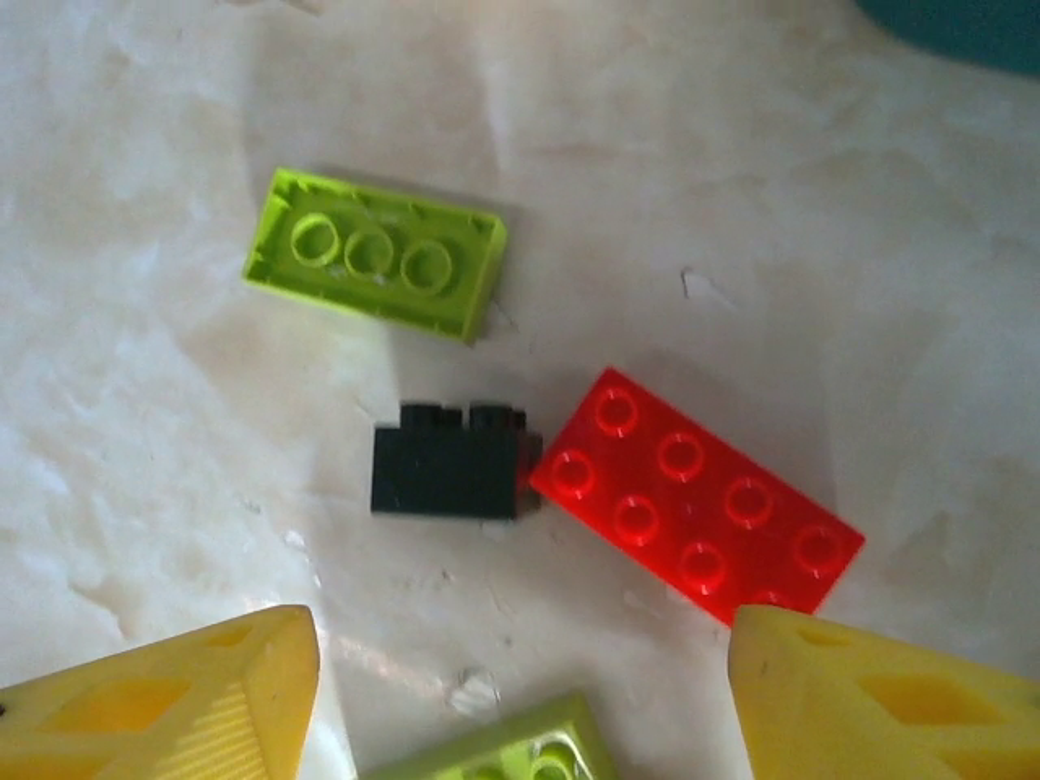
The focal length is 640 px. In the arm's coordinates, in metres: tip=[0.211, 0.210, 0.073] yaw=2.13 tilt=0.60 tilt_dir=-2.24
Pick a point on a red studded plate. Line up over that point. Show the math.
Red studded plate: pixel (658, 486)
Going straight down, the gripper lands at: (581, 569)
Gap right in the image ≈ 0.020 m
Gap up in the image ≈ 0.021 m
Image right, in the arm's axes = (cos(yaw), sin(yaw)) = (cos(2.13), sin(2.13)) = (-0.531, 0.848)
Image up, in the arm's axes = (-sin(yaw), cos(yaw)) = (-0.848, -0.531)
Move = gap right · image right + gap up · image up = 0.020 · (-0.531, 0.848) + 0.021 · (-0.848, -0.531) = (-0.028, 0.006) m
Target = tip + move = (0.211, 0.210) + (-0.028, 0.006) = (0.183, 0.216) m
Length of the move = √((-0.028)² + 0.006²) = 0.029 m
Lined up to begin with (within 0.02 m)? 0.029 ≥ 0.02, so no
